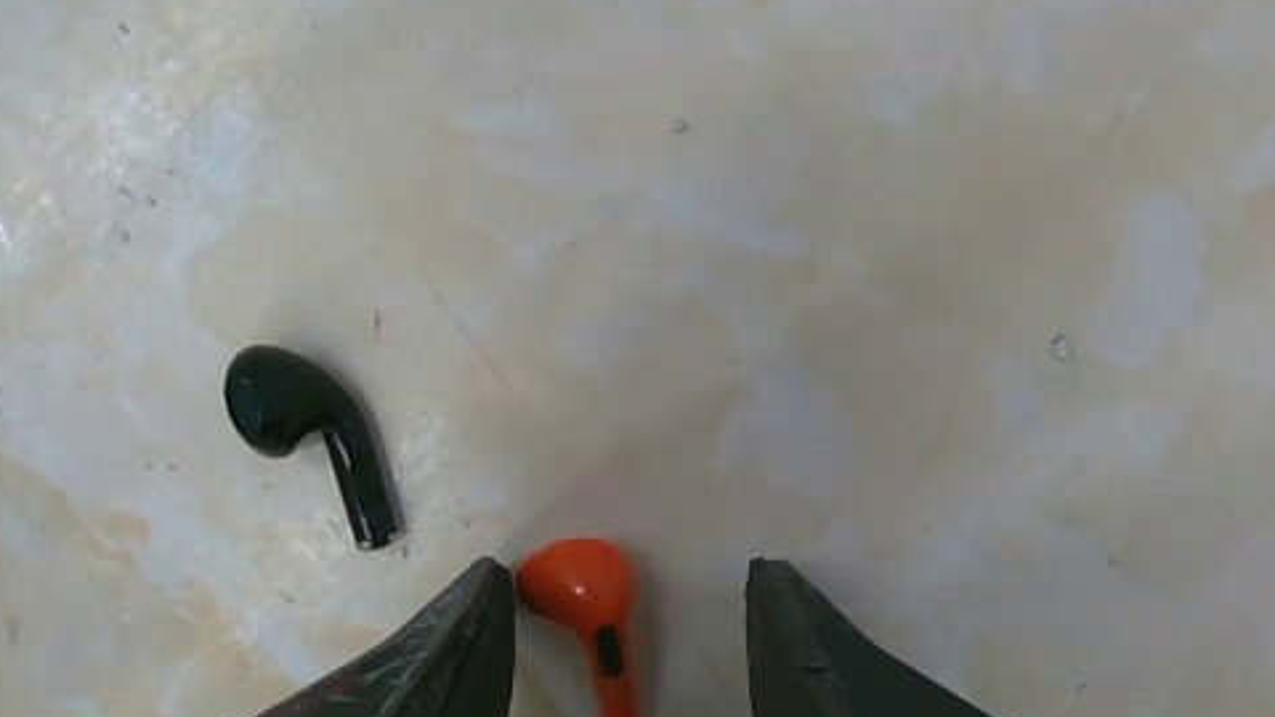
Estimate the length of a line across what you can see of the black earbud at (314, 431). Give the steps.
Actual size ≈ 3.0 cm
Edge pixels: (237, 358), (395, 508)
Size in pixels = √((395 - 237)² + (508 - 358)²) = 218 px
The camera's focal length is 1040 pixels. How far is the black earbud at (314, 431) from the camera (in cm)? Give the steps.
Distance = focal length · actual size / size in pixels = 1040 · 3.0 / 218 = 14.3 cm
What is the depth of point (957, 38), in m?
0.147
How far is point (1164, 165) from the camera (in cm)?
15.0
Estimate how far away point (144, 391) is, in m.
0.149
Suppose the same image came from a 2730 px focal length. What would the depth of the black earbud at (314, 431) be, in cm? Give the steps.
Distance = focal length · actual size / size in pixels = 2730 · 3.0 / 218 = 37.6 cm
